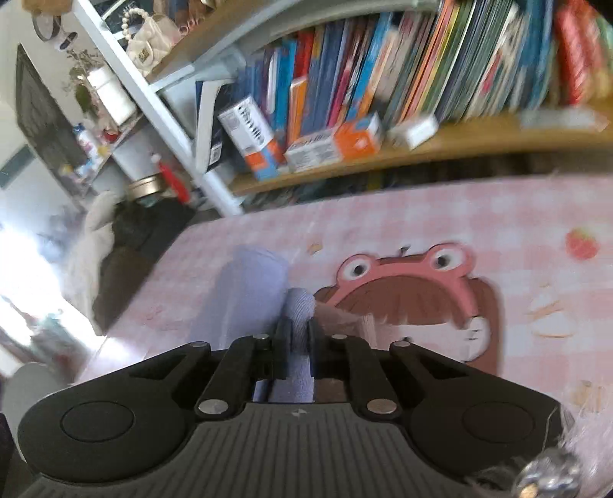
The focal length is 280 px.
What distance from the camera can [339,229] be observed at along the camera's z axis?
13.99 inches

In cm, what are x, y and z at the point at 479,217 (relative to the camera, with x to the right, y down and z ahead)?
(18.7, -3.7, 24.7)

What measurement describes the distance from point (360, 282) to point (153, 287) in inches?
17.34

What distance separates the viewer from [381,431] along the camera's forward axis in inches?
1.85

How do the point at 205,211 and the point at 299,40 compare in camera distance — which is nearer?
the point at 299,40

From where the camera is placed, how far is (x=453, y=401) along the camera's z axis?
0.052 metres

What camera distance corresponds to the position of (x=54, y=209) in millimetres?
1859

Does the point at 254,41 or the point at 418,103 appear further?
the point at 254,41

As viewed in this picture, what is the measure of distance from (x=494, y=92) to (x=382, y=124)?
17.9cm

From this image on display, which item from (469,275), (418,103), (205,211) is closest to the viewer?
(469,275)

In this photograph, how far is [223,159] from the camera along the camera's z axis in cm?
51.4

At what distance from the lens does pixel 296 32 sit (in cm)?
32.3

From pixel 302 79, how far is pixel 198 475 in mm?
456

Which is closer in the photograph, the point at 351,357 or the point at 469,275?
the point at 351,357

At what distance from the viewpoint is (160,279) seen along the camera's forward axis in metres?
0.544

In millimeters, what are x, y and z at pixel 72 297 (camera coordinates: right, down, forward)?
(-683, 134, 667)

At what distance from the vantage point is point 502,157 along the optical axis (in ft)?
0.994

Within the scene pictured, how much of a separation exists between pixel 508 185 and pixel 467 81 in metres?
0.148

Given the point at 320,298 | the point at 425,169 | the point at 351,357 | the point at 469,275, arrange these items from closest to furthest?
the point at 351,357 → the point at 469,275 → the point at 320,298 → the point at 425,169

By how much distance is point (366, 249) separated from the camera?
303 mm

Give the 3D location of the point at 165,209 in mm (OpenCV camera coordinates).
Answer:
(-341, -114, 681)

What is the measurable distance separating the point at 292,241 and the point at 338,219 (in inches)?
2.75

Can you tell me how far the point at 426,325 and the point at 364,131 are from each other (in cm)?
26.5
